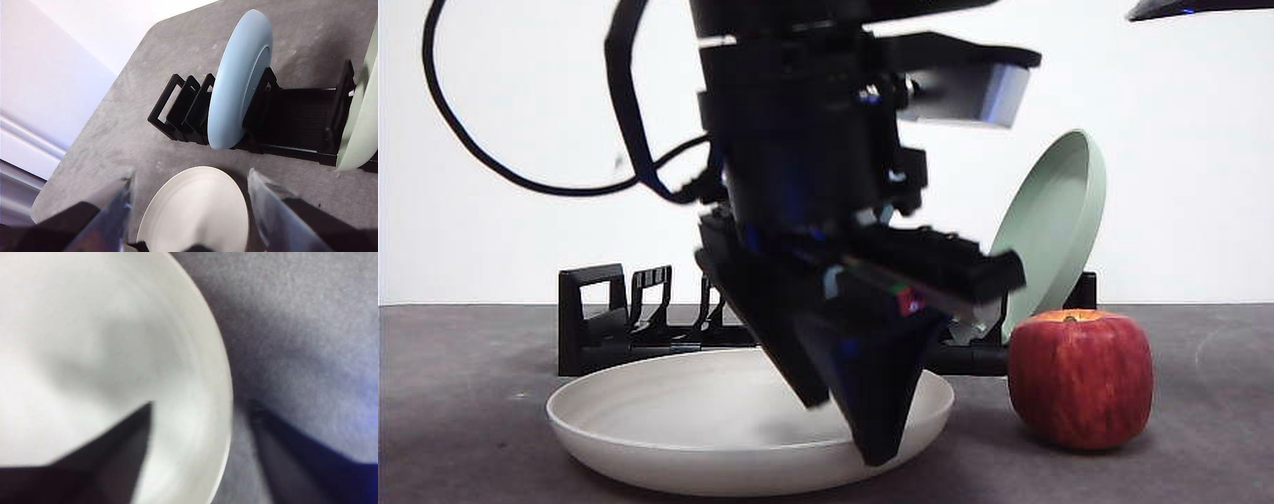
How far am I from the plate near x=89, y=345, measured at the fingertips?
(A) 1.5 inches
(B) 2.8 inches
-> (B) 2.8 inches
